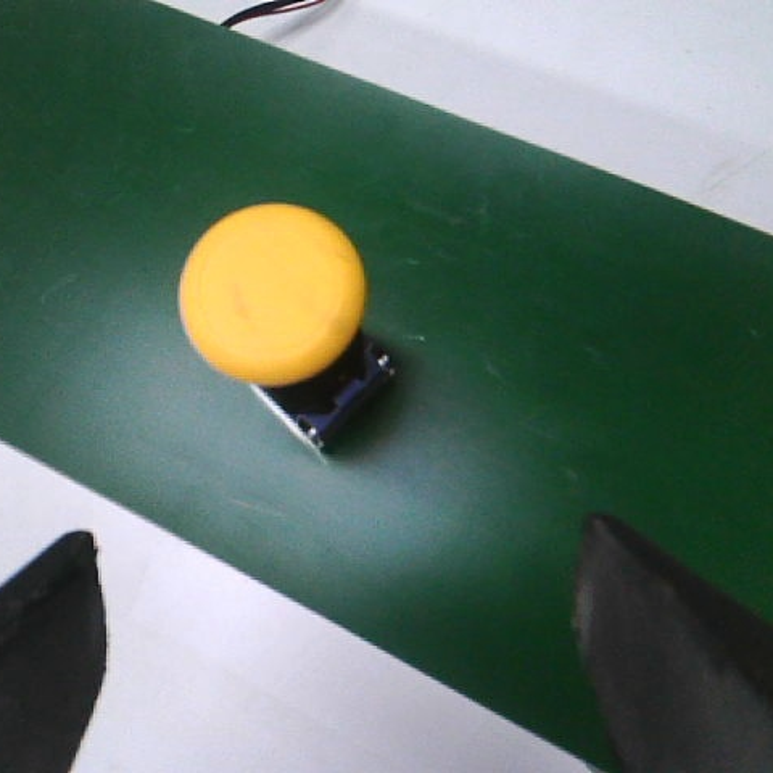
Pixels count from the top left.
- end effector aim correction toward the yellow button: left 1.3cm / up 3.3cm
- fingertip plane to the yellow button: 3.9cm
